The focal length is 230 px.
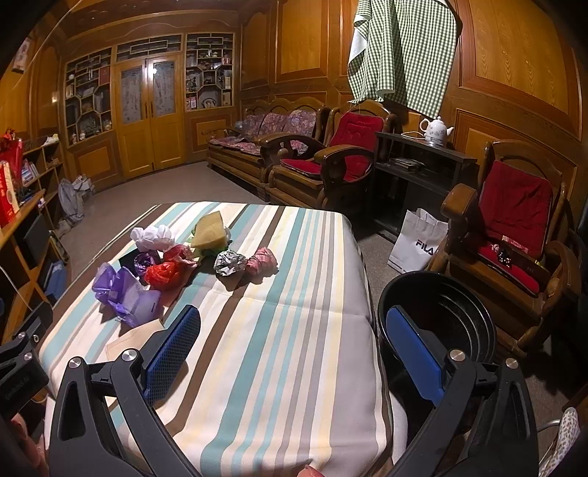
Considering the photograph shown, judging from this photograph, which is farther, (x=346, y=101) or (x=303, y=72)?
(x=303, y=72)

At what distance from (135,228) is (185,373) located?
28.2 centimetres

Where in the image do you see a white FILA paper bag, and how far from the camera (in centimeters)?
(417, 241), 118.0 centimeters

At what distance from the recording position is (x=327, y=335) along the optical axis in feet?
0.923

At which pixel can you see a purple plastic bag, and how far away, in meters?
(126, 292), 0.252 meters

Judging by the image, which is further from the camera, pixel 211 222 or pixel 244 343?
pixel 211 222

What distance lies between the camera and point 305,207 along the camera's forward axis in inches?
62.15

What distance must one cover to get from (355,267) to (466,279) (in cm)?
76.5

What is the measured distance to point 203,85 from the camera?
3.077 m

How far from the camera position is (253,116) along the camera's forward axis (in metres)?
2.999

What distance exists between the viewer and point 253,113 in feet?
10.506

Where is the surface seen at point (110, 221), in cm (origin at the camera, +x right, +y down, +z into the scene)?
(-203.4, -27.5, 188.1)

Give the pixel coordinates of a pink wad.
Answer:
(262, 259)

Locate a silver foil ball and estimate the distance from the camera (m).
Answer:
[228,261], 0.346 m

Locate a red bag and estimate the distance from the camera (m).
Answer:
(161, 273), 0.304 m

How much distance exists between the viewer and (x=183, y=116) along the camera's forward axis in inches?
124.66

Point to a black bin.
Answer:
[440, 312]

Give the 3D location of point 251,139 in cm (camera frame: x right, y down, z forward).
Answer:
(-57.6, -146.3, 282.4)

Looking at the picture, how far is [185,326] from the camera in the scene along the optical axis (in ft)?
0.286

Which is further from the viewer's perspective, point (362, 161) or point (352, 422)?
point (362, 161)

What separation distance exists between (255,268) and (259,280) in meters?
0.024

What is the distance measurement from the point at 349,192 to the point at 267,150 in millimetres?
792

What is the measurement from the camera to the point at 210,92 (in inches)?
126.91
